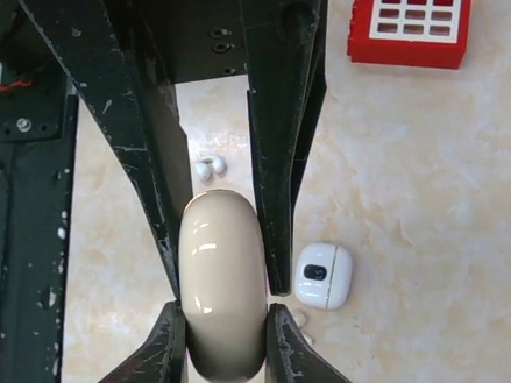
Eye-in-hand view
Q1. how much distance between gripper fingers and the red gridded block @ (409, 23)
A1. 383mm

